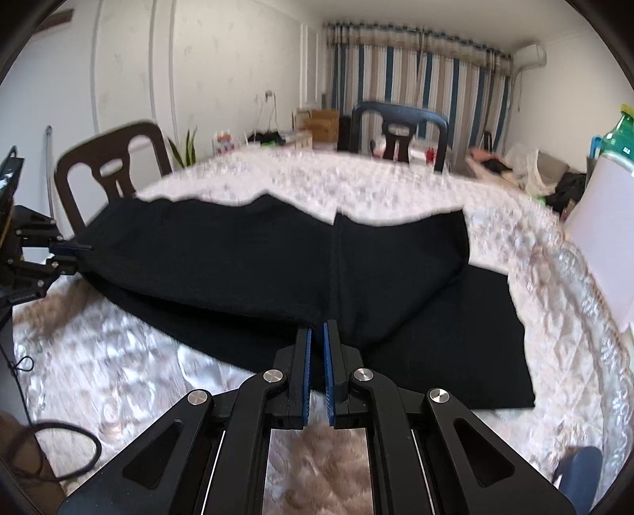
please estimate depth for the quilted tablecloth near (119, 369) -> About 0.130 metres.
What depth does the camera see point (191, 101) at? -> About 1.310 metres.
How far does point (320, 153) lie from the point of view of this shot? -> About 0.599 metres.
What's the distance to point (316, 135) from the camera position? -> About 2.957 metres.
What distance is point (265, 346) from the camera at? -> About 0.147 metres.
Estimate the camera's range to point (121, 340). -> About 0.150 metres.
Check: point (301, 60) nearer than 5 metres to camera? -> Yep.
Report the point-to-point distance between the quilted tablecloth near (119, 369) and point (301, 60). -> About 3.614 metres.
